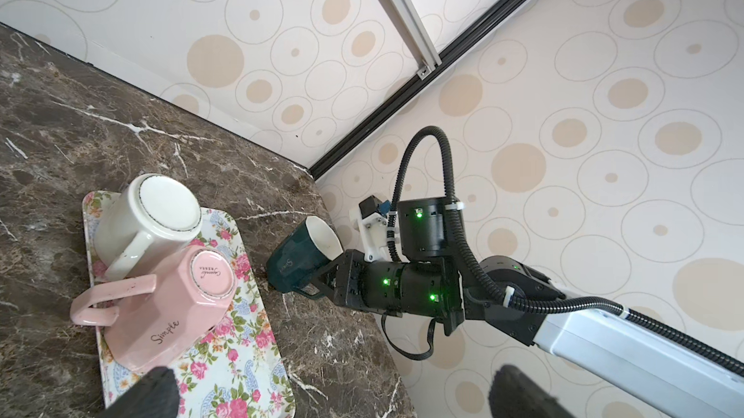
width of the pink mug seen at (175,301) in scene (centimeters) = 8
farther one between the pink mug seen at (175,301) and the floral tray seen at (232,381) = floral tray
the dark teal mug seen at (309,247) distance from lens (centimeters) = 47
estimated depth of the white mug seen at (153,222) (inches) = 13
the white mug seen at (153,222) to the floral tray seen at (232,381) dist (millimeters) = 199
